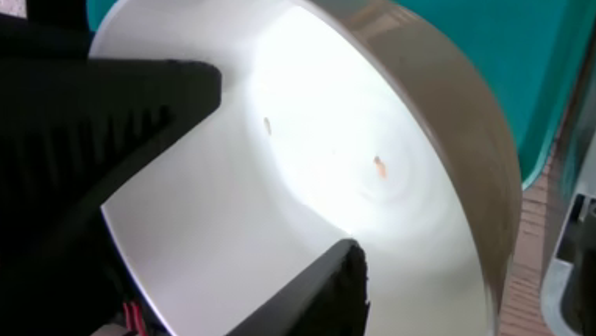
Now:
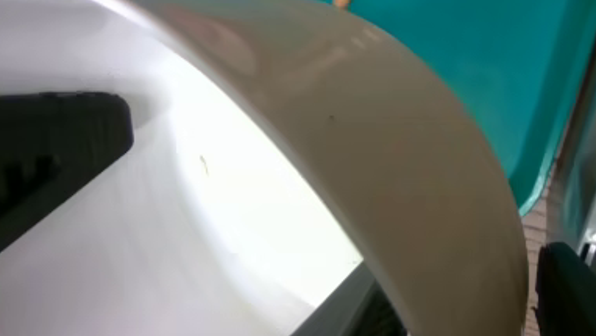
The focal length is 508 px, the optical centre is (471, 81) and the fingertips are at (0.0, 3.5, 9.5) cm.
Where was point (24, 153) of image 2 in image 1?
[153, 103]
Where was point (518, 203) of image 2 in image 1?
[523, 177]
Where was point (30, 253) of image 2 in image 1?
[146, 183]
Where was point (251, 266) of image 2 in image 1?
[306, 201]
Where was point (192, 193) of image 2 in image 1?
[259, 141]
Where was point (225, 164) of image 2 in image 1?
[288, 118]
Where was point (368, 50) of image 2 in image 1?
[410, 23]
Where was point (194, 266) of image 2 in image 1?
[259, 205]
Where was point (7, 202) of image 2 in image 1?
[140, 139]
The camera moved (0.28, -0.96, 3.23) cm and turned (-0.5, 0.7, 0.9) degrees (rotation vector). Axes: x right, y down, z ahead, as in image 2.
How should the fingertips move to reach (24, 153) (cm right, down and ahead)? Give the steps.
Same point in image 1: (153, 103)
Lens distortion: small
Without the rotation = (153, 103) rotated by (0.5, -0.7, -0.9) degrees = (145, 104)
Disparity in x = 145 - 24 = 121 px
Pixels from centre = 145 - 471 = -326 px
Depth = (focal length * move right - pixels from centre * move ahead) / disparity = (508 * 0.28 - (-326) * 3.23) / 121 = (142.24 - (-1052.98)) / 121 = 1195.22 / 121 = 9.9 cm
Right of the camera ≈ -8.9 cm
Down from the camera ≈ 1.4 cm
From the fingertips = (right, down, depth) - fingertips = (-8.9, 1.4, 9.9) - (0.0, 3.5, 9.5) = (-8.9, -2.1, 0.4) cm
Between the fingers? no
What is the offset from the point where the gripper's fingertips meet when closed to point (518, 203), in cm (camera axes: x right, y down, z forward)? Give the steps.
Same point in image 1: (523, 177)
Lens distortion: small
Without the rotation = (523, 177) rotated by (0.5, -0.7, -0.9) degrees = (518, 172)
Disparity in y = 172 - 203 = -31 px
Pixels from centre = 172 - 81 = 91 px
Depth = (focal length * move down - pixels from centre * move ahead) / disparity = (508 * (-0.96) - 91 * 3.23) / (-31) = (-487.68 - 293.93) / (-31) = -781.61 / (-31) = 25.2 cm
Right of the camera = (x - centre x) * depth / focal length = (518 - 471) * 25.2 / 508 = 2.3 cm
Down from the camera = (y - centre y) * depth / focal length = (203 - 81) * 25.2 / 508 = 6.1 cm
From the fingertips = (right, down, depth) - fingertips = (2.3, 6.1, 25.2) - (0.0, 3.5, 9.5) = (2.3, 2.6, 15.7) cm
Between the fingers? no
